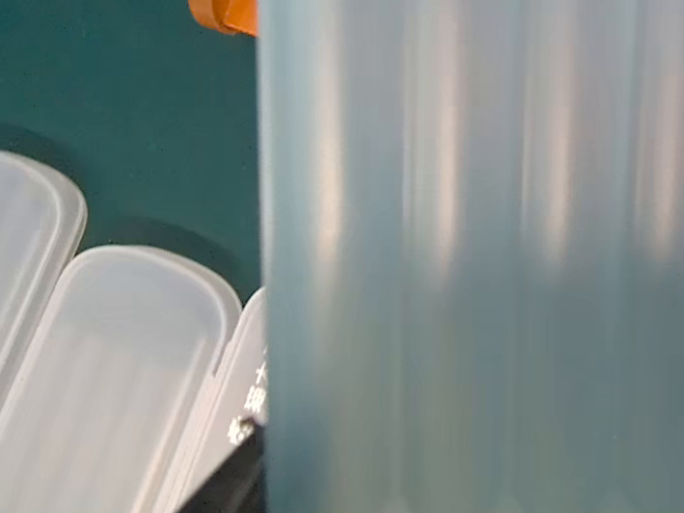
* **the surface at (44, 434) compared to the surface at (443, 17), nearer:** surface at (443, 17)
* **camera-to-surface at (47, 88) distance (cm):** 34.2
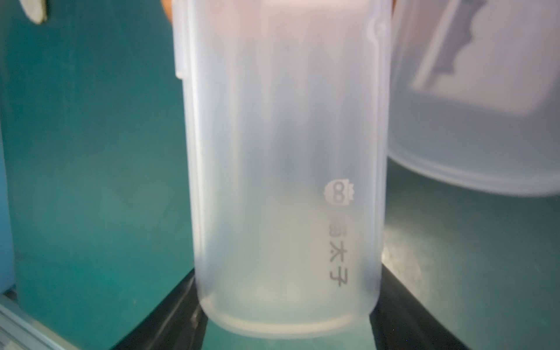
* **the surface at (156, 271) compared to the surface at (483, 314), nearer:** surface at (483, 314)
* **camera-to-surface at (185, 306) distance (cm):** 7.7
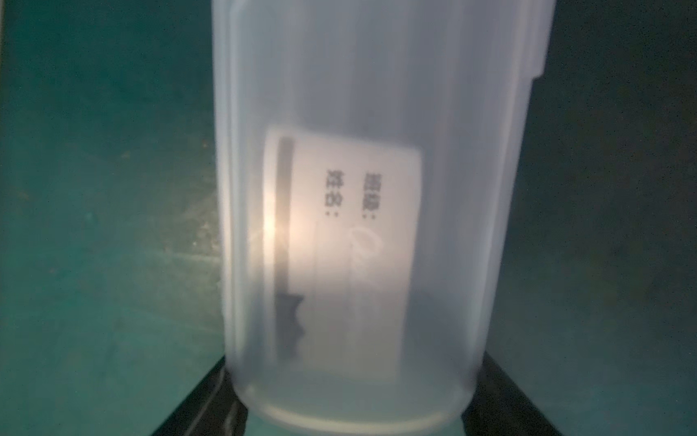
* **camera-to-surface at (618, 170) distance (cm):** 8.9
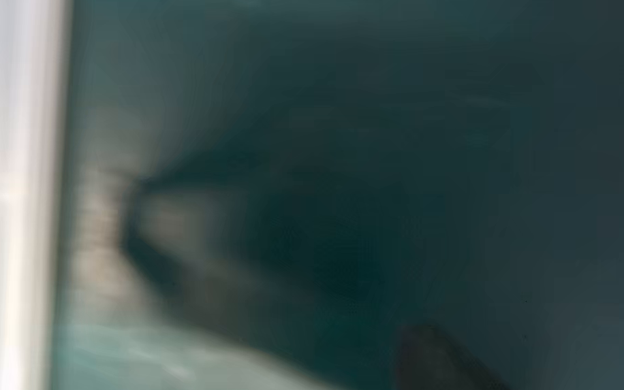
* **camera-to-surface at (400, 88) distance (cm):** 11.2
